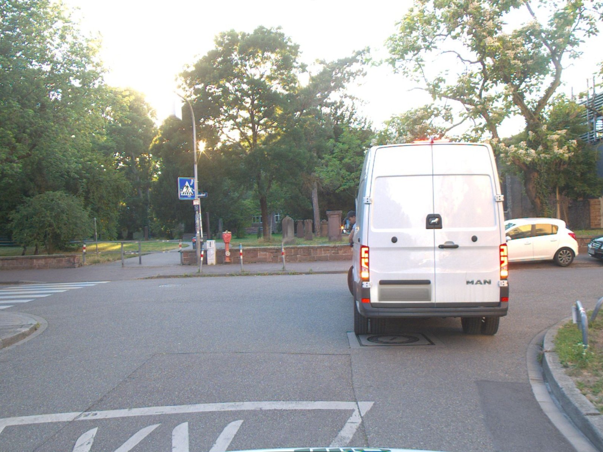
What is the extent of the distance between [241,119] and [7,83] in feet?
48.7

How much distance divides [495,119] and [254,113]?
30563mm

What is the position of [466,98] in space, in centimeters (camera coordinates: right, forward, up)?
(595, 2186, 439)

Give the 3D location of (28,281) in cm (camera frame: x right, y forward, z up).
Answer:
(-976, 2196, -189)

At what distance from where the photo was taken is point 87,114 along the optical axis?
29.1 m

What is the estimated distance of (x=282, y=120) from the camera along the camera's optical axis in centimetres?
4685

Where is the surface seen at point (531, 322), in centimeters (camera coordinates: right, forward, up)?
(369, 971, -148)

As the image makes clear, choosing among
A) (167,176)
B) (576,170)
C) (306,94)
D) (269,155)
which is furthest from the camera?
(167,176)

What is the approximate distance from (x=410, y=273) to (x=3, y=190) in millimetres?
26630

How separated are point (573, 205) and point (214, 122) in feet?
76.6

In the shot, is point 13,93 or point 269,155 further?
point 269,155

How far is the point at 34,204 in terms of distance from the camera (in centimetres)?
2790

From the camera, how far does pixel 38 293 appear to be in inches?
688

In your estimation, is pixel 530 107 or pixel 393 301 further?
pixel 530 107

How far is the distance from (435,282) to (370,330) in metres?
1.48

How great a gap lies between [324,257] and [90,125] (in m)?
12.9

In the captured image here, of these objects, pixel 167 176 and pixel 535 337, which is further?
pixel 167 176

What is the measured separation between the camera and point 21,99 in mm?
25934

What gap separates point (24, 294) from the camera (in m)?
17.6

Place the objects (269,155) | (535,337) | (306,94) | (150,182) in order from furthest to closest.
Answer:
(150,182) → (306,94) → (269,155) → (535,337)

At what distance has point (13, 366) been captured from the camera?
755cm

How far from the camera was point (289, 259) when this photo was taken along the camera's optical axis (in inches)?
960

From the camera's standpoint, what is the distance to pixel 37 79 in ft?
83.9
